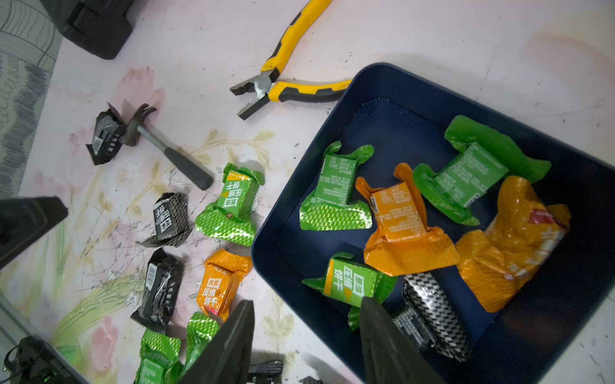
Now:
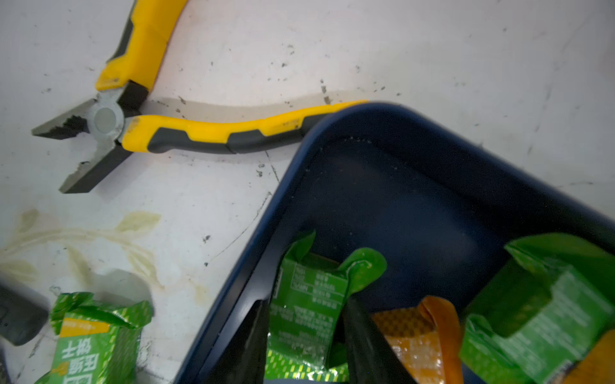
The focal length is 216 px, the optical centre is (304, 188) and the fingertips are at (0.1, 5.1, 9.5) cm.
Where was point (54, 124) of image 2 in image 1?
[240, 85]
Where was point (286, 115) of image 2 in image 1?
[344, 81]
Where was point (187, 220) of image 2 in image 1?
[288, 136]
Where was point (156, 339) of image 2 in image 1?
[263, 196]
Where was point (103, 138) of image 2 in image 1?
[259, 92]
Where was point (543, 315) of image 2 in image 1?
[461, 166]
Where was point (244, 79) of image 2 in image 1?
[325, 68]
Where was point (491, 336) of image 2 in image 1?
[433, 177]
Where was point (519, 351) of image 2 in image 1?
[449, 186]
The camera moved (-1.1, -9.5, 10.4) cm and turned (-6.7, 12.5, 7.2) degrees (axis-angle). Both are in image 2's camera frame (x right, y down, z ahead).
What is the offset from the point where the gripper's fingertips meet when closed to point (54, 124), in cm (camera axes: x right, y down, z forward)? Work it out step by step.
Match in image 1: (240, 85)
Lens distortion: small
Without the rotation = (240, 85) rotated by (6.7, -12.5, -7.2) degrees = (160, 52)
Parallax in x = 160 − 54 = 106 px
Pixels from centre = 160 − 304 = -144 px
Depth = (focal length × move right − pixels from centre × move ahead) ÷ parallax = (216 × (-1.1) − (-144) × 10.4) ÷ 106 = (-237.6 − (-1497.6)) ÷ 106 = 1260 ÷ 106 = 11.9 cm
Right of the camera ≈ -13.8 cm
Down from the camera ≈ -3.3 cm
From the fingertips = (right, down, depth) − fingertips = (-13.8, -3.3, 11.9) − (0.1, 5.1, 9.5) = (-13.9, -8.4, 2.4) cm
Between the fingers? no
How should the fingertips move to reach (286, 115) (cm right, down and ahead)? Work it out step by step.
Match in image 1: (344, 81)
Lens distortion: small, but non-square pixels can throw off triangulation
Depth by eye ≈ 10.0 cm
Right of the camera ≈ -0.8 cm
Down from the camera ≈ -3.2 cm
From the fingertips = (right, down, depth) − fingertips = (-0.8, -3.2, 10.0) − (0.1, 5.1, 9.5) = (-0.9, -8.3, 0.5) cm
Between the fingers? no
